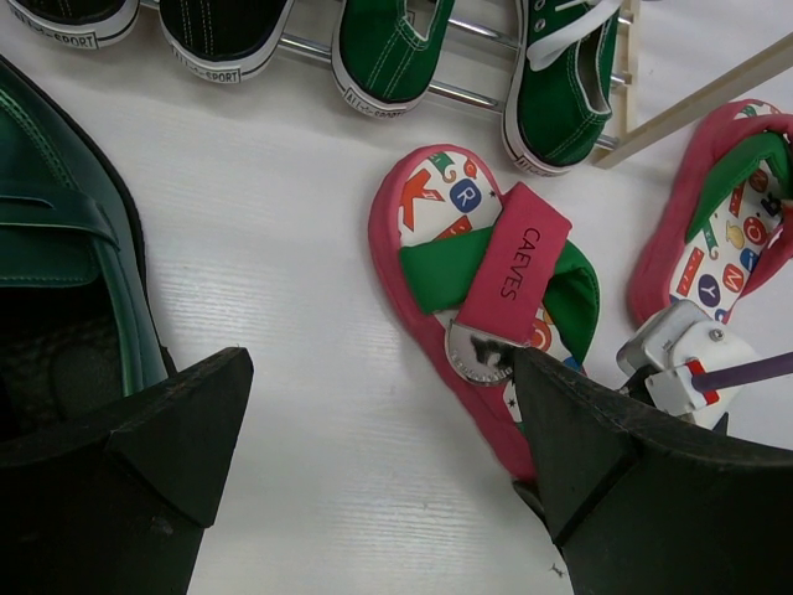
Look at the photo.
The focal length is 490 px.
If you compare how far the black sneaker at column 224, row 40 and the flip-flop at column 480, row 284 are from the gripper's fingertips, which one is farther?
black sneaker
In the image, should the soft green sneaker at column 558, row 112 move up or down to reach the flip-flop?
down
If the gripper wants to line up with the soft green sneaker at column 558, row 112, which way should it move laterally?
right
